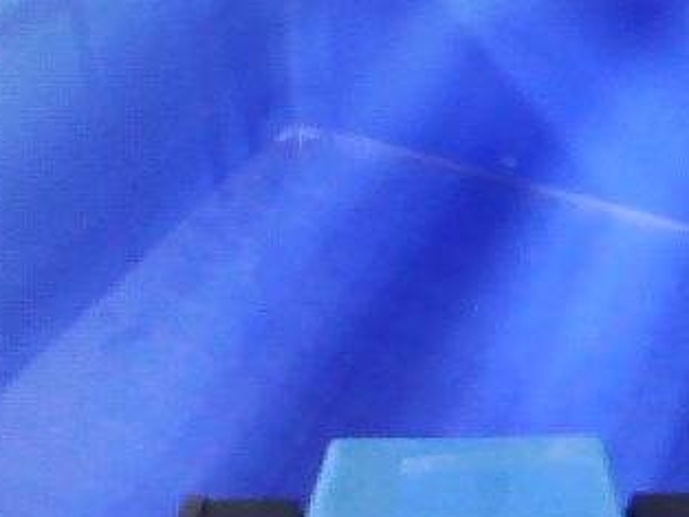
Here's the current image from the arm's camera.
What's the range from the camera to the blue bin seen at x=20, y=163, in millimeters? 374 mm.
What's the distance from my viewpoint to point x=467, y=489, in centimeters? 10.0 cm.
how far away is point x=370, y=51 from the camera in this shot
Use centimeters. 49.1 cm.
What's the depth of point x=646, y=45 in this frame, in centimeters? 43.2 cm.
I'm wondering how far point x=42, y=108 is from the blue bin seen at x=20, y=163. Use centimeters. 2.0 cm.
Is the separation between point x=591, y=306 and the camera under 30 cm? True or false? False.
